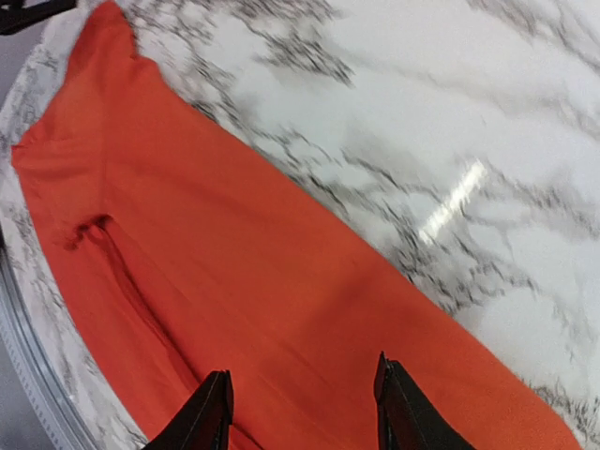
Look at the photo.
[request] Figure out the distance from the fingertips to the bright orange cotton t-shirt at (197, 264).
A: 78 mm
B: 120 mm
C: 50 mm
D: 186 mm
[reply] B
